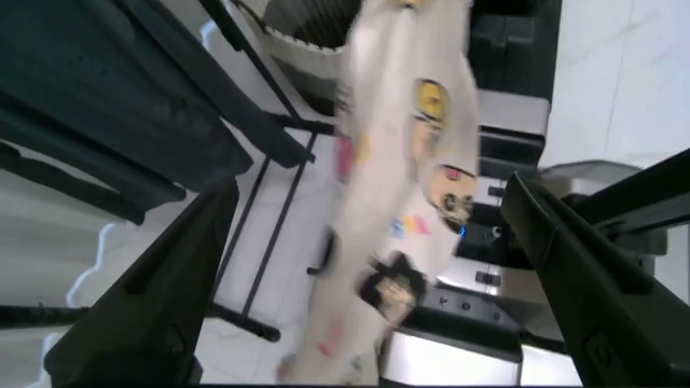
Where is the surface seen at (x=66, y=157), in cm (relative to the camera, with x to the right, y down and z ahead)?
(-53.3, -7.5, 66.4)

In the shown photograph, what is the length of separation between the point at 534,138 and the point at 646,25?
3.511ft

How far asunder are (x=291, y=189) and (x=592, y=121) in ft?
3.159

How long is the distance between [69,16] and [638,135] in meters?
1.303

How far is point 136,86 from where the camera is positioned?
579mm

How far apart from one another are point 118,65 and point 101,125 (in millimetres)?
154

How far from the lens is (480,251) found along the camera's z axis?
40.5 centimetres

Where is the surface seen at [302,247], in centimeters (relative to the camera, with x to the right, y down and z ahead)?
(-13.4, 17.0, 117.1)

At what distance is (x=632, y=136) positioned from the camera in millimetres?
972

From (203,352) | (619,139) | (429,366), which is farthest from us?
(203,352)

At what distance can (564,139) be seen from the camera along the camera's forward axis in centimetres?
101.1

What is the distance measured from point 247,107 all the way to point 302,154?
269mm

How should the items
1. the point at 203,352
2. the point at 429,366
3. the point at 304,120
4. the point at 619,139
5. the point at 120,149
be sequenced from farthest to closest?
the point at 304,120
the point at 203,352
the point at 619,139
the point at 120,149
the point at 429,366

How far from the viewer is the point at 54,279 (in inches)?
49.15

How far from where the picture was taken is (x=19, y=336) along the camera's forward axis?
1.165 metres

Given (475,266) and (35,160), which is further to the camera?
(35,160)

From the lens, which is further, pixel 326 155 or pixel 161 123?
pixel 326 155

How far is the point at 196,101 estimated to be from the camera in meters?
0.648

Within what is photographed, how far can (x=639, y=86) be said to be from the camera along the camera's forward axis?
1012 millimetres

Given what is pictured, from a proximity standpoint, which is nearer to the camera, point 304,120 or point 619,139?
point 619,139

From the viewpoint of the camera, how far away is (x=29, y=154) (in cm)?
67.2

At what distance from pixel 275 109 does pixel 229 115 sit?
72.5cm

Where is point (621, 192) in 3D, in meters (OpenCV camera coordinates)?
(0.189, -0.003, 0.234)
